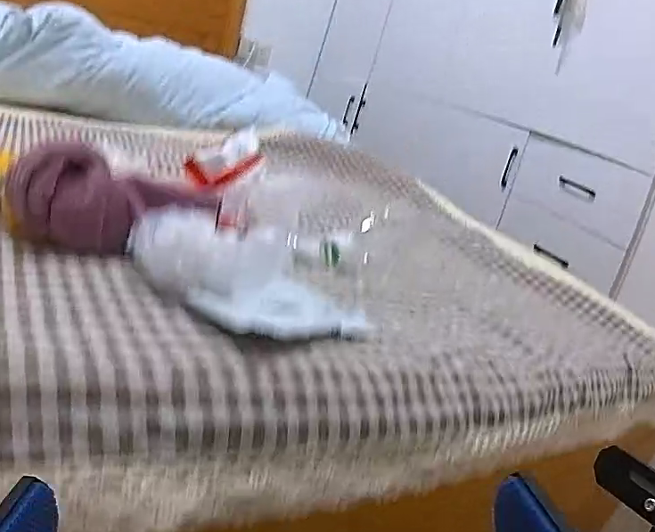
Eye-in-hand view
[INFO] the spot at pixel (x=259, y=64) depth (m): 2.35
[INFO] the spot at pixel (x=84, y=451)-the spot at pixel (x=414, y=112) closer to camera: spot at pixel (x=84, y=451)
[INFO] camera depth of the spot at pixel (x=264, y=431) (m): 0.25
